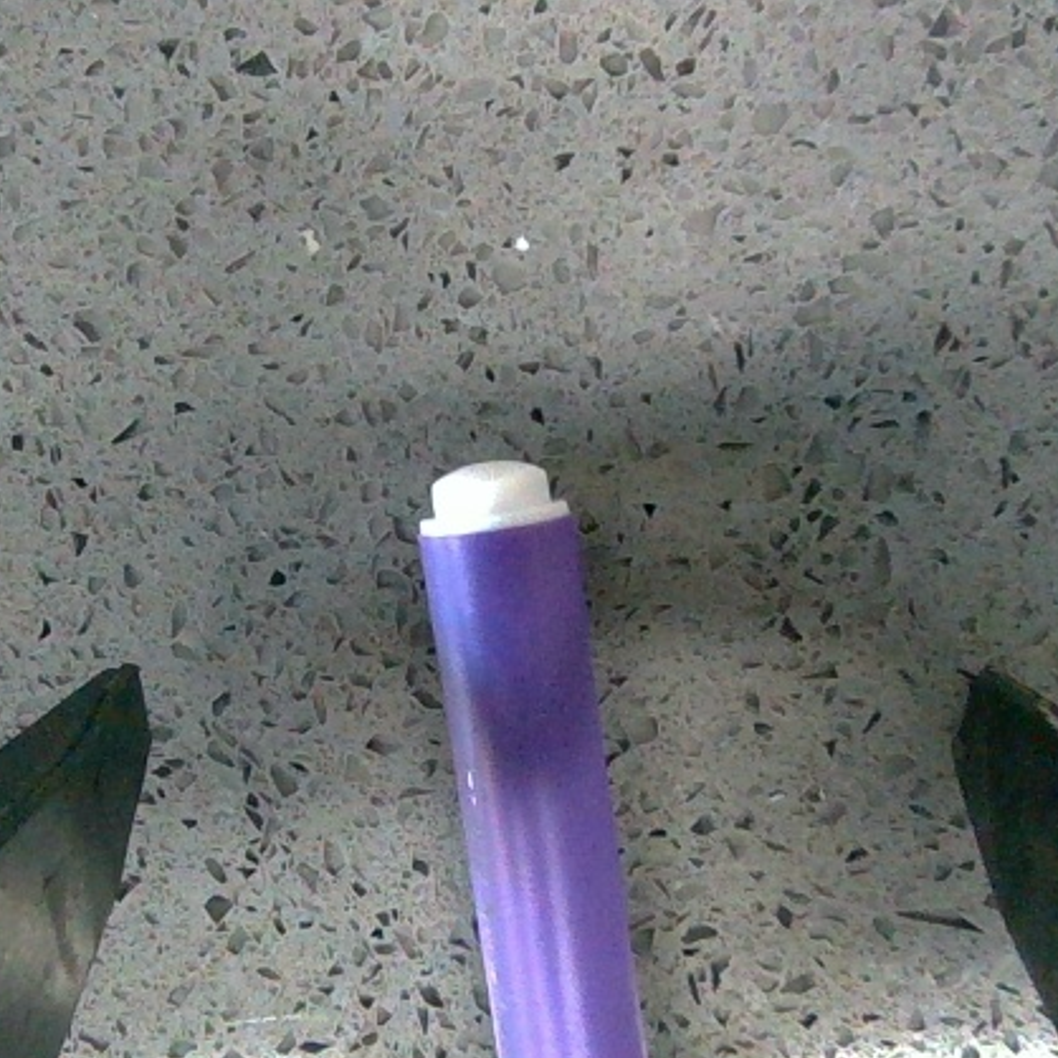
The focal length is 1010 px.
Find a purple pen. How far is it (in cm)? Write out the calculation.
Position in the image: (502, 545)
Opposite edges: (460, 790), (606, 771)
Span in pixels = √((606 − 460)² + (790 − 771)²) = 147 px
Actual span ≈ 1.5 cm
Depth = focal length × actual span / span in pixels = 1010 × 1.5 / 147 = 10.3 cm
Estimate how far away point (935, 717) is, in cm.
10.3
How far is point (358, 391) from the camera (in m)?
0.108
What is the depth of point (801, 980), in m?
0.104
